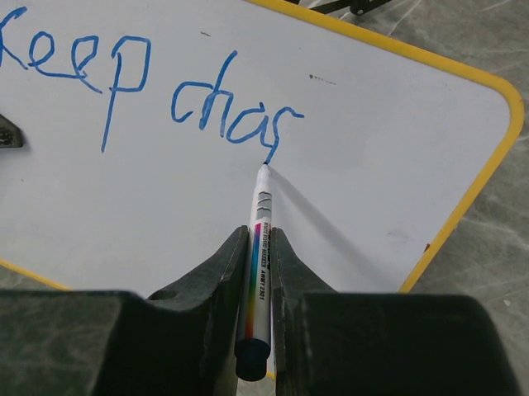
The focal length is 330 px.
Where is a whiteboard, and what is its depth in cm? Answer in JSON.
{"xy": [151, 107], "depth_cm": 20.5}
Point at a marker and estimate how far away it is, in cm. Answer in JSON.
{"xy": [252, 341], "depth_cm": 8.9}
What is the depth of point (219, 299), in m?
0.08
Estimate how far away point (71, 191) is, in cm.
24.6
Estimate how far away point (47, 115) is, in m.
0.22
